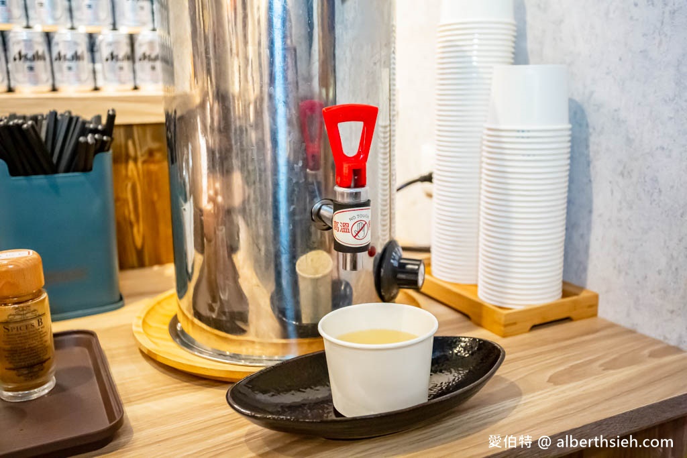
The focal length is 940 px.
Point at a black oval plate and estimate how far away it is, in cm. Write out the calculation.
Location: (317, 413)
Opposite edges: (235, 409), (494, 372)
Apparent span = √((494 - 235)² + (409 - 372)²) = 262 px
Actual span ≈ 21.2 cm
Depth = focal length × actual span / apparent span = 940 × 21.2 / 262 = 76.1 cm
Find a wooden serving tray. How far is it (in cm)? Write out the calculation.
Location: (511, 317)
Opposite edges: (420, 291), (596, 313)
Apparent span = √((596 - 420)² + (313 - 291)²) = 177 px
Actual span ≈ 17.4 cm
Depth = focal length × actual span / apparent span = 940 × 17.4 / 177 = 92.4 cm
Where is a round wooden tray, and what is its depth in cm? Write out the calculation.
Location: (181, 358)
Opposite edges: (136, 341), (418, 306)
Apparent span = √((418 - 136)² + (341 - 306)²) = 284 px
Actual span ≈ 26.1 cm
Depth = focal length × actual span / apparent span = 940 × 26.1 / 284 = 86.4 cm
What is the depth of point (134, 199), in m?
1.16
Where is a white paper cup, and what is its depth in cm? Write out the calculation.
Location: (378, 363)
Opposite edges: (340, 412), (414, 308)
Apparent span = √((414 - 340)² + (412 - 308)²) = 128 px
Actual span ≈ 9.8 cm
Depth = focal length × actual span / apparent span = 940 × 9.8 / 128 = 72.0 cm
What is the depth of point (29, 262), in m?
0.76
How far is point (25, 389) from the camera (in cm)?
78.7
